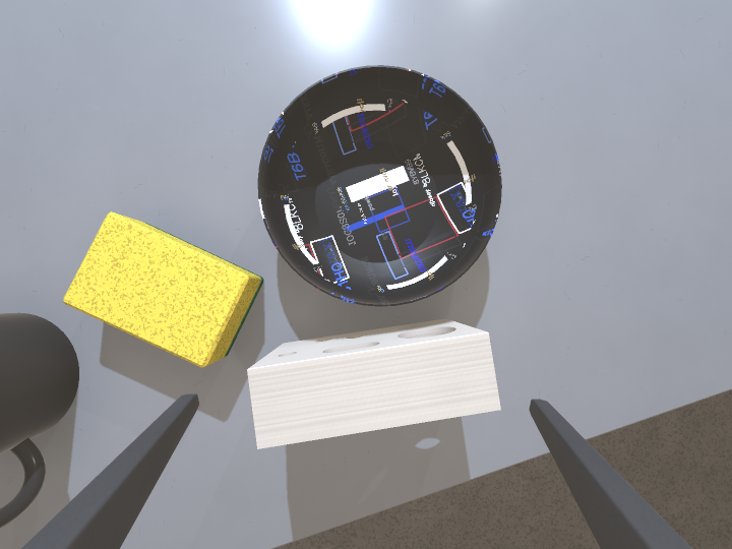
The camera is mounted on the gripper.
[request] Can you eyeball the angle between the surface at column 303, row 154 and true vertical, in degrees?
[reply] 49°
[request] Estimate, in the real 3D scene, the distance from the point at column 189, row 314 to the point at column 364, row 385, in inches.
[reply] 4.7in
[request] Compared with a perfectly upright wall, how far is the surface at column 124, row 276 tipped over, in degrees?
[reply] 90°
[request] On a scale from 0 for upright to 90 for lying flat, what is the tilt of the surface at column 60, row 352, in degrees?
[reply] 1°
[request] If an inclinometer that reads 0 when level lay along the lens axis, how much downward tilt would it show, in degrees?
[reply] 87°
